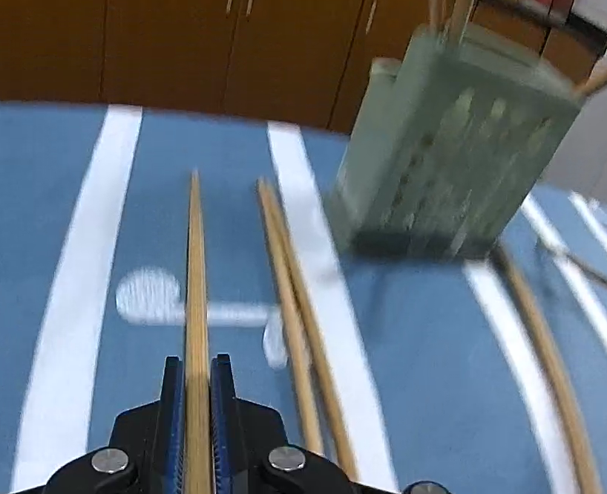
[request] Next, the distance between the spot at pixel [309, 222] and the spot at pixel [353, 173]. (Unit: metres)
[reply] Roughly 0.045 m in a straight line.
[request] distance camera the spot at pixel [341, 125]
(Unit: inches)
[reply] Around 61.4 in.
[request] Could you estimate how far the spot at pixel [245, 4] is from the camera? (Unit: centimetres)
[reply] 118.0 cm.
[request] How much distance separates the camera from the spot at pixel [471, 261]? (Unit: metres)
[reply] 0.324 m from the camera.
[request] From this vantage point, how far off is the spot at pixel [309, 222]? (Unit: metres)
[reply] Close to 0.298 m.
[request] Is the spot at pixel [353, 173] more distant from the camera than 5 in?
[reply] Yes.
